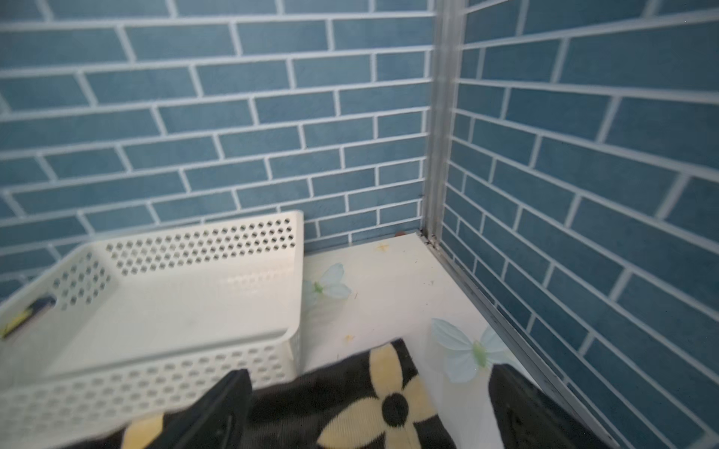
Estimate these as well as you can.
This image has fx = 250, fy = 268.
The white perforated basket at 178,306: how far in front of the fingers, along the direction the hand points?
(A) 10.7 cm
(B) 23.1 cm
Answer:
B
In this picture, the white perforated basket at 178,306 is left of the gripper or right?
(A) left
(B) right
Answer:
A
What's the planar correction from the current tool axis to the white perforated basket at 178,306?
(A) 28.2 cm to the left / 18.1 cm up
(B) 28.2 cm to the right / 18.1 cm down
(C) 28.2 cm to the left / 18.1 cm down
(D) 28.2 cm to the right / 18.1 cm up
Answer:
C
